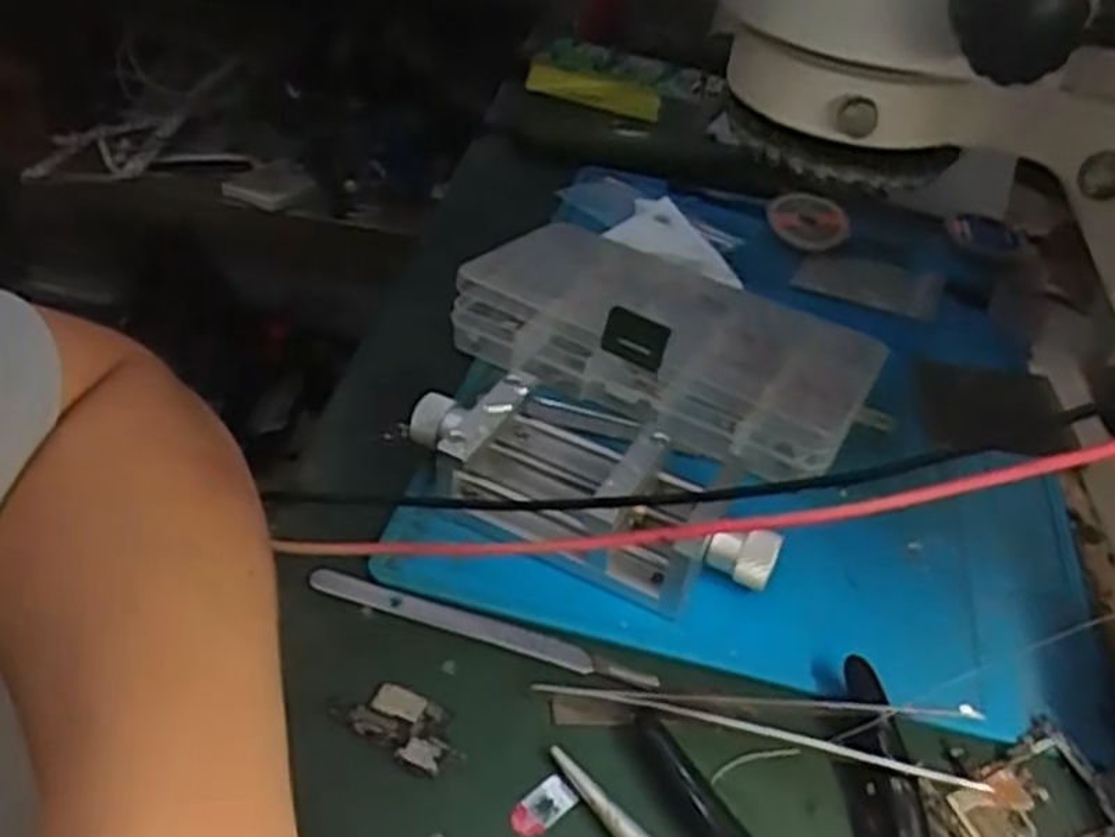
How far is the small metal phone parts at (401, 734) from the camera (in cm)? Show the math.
Edge pixels: (333, 706), (438, 775)
Real span across the view ≈ 3.7 cm
Span in pixels = √((438 − 333)² + (775 − 706)²) = 126 px
Focal length ≈ 980 px
Distance from the camera = focal length × real span ÷ span in pixels = 980 × 3.7 ÷ 126 = 28.8 cm
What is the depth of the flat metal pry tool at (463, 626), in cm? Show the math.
Edge pixels: (308, 575), (659, 684)
Real span across the view ≈ 11.9 cm
Span in pixels = √((659 − 308)² + (684 − 575)²) = 368 px
Distance from the camera = focal length × real span ÷ span in pixels = 980 × 11.9 ÷ 368 = 31.7 cm
